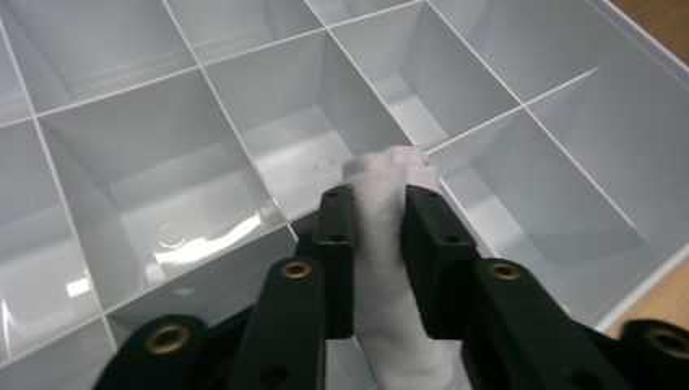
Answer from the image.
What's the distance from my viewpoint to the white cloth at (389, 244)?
11.2 centimeters
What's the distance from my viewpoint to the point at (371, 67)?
30.7 centimeters
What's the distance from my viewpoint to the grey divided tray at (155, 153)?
24.3 centimeters
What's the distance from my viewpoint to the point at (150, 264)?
22.9 centimeters
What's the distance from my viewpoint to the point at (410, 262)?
9.9 centimeters
